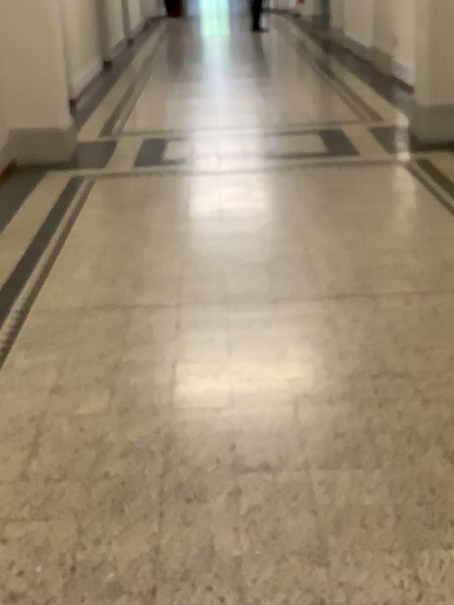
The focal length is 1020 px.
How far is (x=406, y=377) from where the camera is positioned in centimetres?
344

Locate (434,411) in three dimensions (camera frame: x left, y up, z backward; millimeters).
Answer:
(-635, -330, -3193)

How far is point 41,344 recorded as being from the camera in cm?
384

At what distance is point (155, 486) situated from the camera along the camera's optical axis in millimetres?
2820

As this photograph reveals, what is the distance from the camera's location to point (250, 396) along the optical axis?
11.0 ft

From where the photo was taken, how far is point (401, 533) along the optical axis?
2555mm

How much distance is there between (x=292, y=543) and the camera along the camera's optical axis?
2533 millimetres

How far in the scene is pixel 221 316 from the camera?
160 inches

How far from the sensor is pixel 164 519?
2656 mm

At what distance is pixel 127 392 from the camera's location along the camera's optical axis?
3.42 metres
